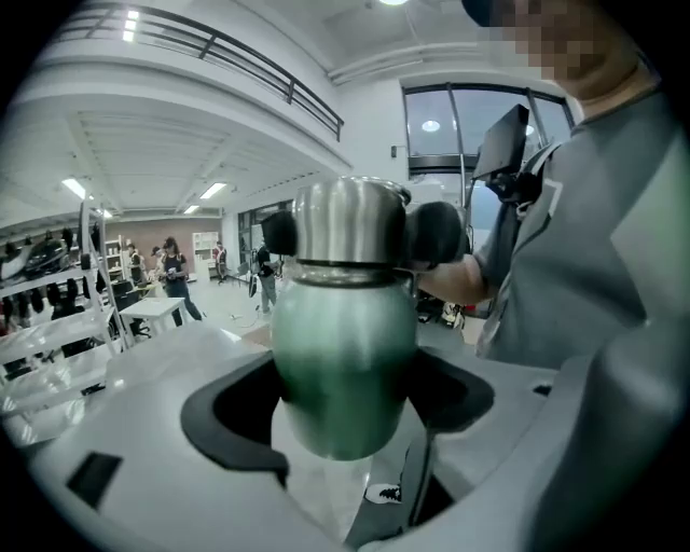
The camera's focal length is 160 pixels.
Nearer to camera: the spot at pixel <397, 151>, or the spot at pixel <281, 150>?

The spot at pixel <281, 150> sits closer.

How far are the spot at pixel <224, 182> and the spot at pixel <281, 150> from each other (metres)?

approx 1.44 m

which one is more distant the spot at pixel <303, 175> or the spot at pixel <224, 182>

the spot at pixel <303, 175>

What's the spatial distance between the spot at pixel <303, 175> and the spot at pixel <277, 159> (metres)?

Roughly 0.92 m.

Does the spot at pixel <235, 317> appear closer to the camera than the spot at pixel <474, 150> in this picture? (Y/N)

N

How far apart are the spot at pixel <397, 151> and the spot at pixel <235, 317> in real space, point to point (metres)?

I get 4.37 m.

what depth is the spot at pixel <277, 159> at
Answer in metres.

2.37 m from the camera.

